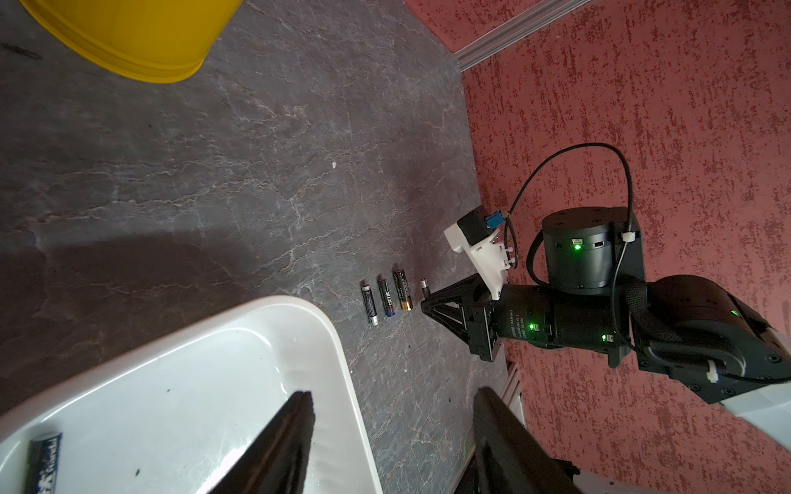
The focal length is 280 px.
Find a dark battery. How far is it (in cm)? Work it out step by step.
Position in the image: (380, 282)
Opposite edges: (381, 277), (391, 316)
Apparent span = √((391 − 381)² + (316 − 277)²) = 40 px
True span ≈ 4.6 cm
Depth = focal length × true span / apparent span = 280 × 4.6 / 40 = 32.2 cm
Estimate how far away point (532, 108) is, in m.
0.630
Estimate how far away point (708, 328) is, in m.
0.203
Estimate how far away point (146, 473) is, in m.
0.152
